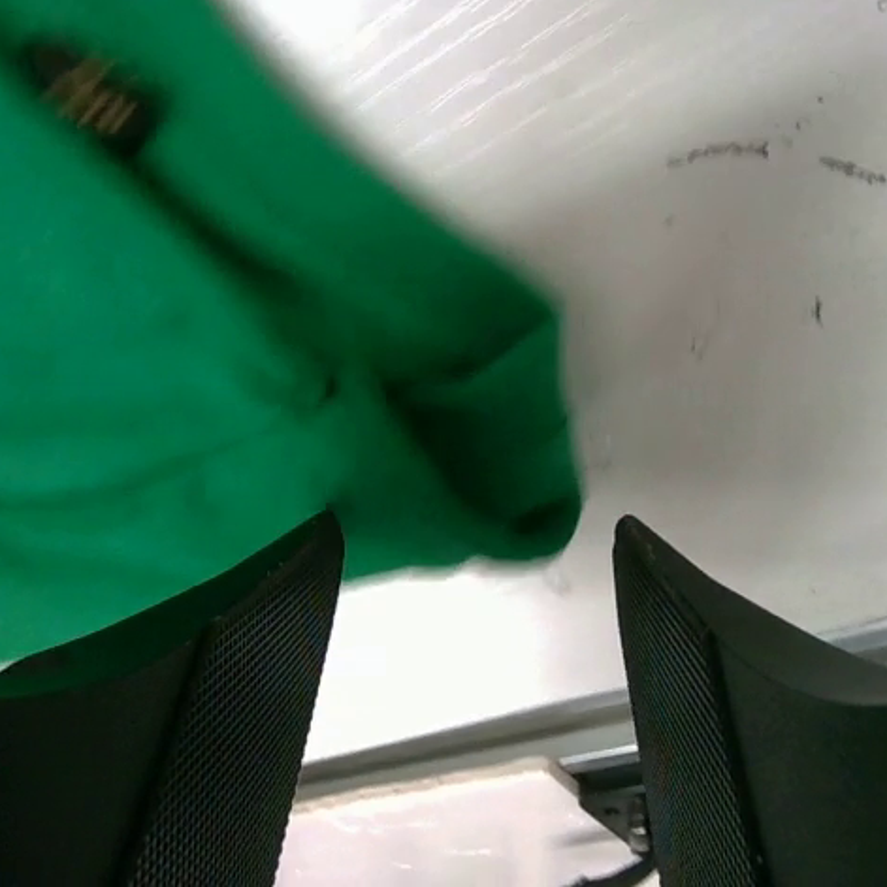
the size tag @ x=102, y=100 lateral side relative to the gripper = Left.
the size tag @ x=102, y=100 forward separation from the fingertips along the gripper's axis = 1.0 inches.
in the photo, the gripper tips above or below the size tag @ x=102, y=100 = Below.
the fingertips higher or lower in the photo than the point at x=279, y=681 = Higher.
